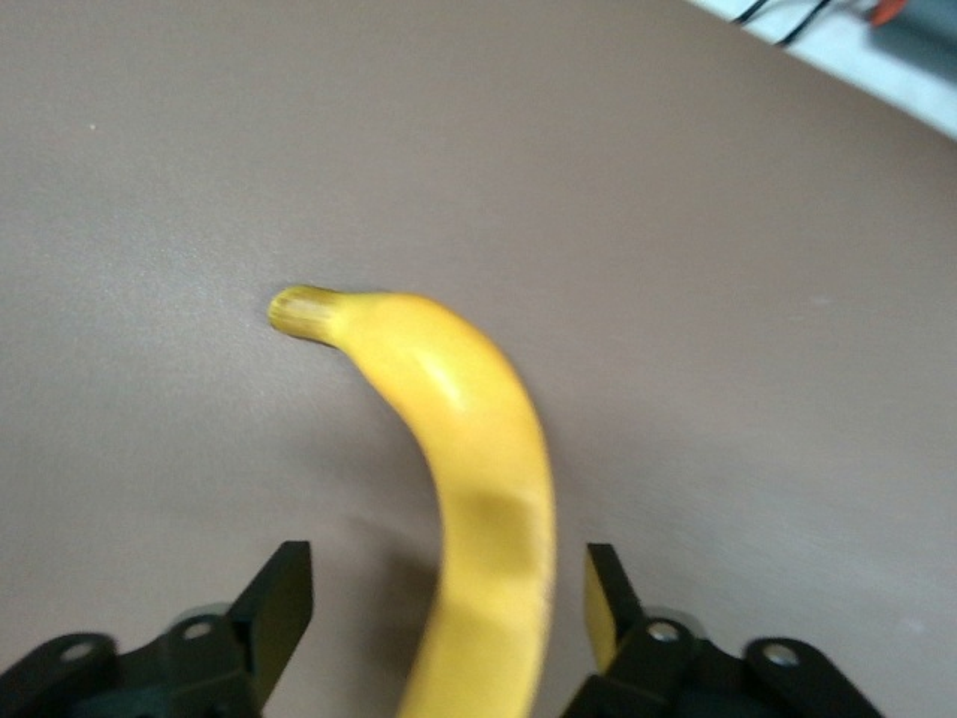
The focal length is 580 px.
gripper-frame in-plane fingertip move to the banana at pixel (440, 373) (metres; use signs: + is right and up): [-0.003, 0.059]
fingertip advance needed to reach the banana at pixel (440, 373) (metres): 0.017
